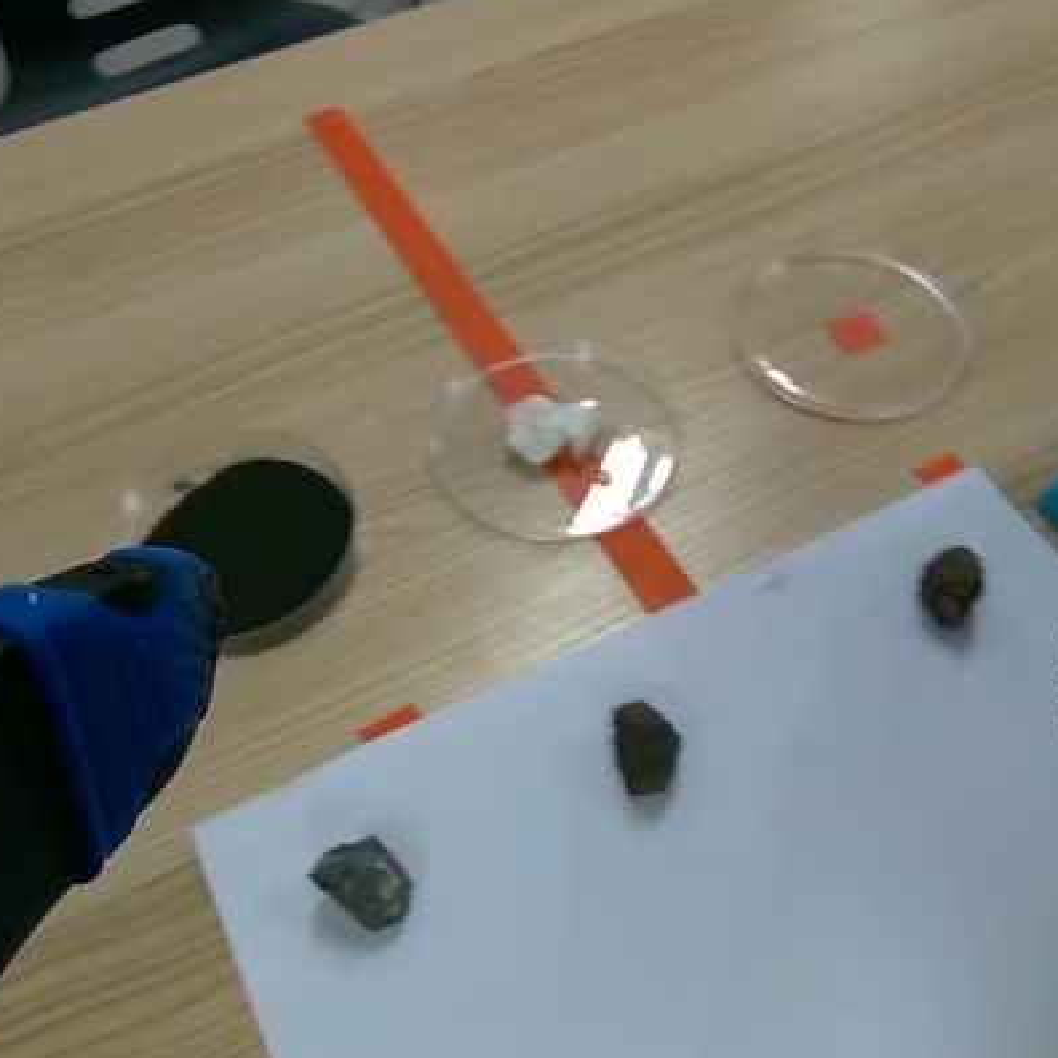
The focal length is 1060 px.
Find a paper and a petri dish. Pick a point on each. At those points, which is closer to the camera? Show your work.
Paper: pixel (874, 973), depth ~ 28.8 cm
Petri dish: pixel (850, 335), depth ~ 42.0 cm
Comparison: 28.8 < 42.0
Closer: paper
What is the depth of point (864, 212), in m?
0.460
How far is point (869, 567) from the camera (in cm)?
35.9
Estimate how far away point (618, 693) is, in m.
0.337
